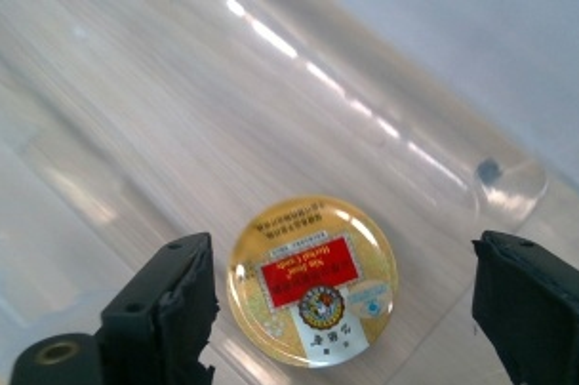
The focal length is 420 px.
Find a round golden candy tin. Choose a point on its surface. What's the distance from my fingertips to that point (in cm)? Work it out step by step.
Where the fingertips would meet: at (342, 252), depth ≈ 11.2 cm
Round golden candy tin: at (311, 281), depth ≈ 16.6 cm
Ahead = object depth − fingertip depth = 16.6 − 11.2 = 5.4 cm
Right of the fingertips ≈ -0.8 cm
Down from the fingertips ≈ 1.5 cm
Total distance = √(ahead² + right² + down²) = √(5.4² + (-0.8)² + 1.5²) = 5.7 cm
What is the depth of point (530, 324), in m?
0.078
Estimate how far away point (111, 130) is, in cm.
21.1
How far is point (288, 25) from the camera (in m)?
0.214
